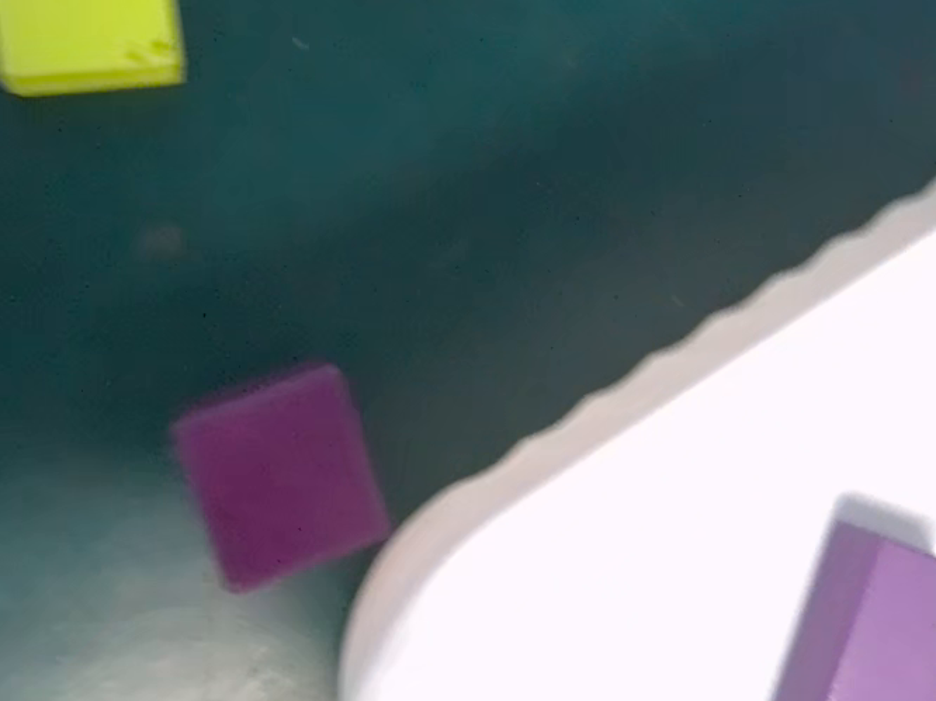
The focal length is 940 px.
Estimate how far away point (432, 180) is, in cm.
18.8
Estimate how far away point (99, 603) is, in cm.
18.0
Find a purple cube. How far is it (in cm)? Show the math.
Position in the image: (273, 455)
Edge pixels: (248, 385), (314, 564)
Apparent span = √((314 - 248)² + (564 - 385)²) = 191 px
Actual span ≈ 3.0 cm
Distance = focal length × actual span / apparent span = 940 × 3.0 / 191 = 14.8 cm
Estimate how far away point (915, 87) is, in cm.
20.9
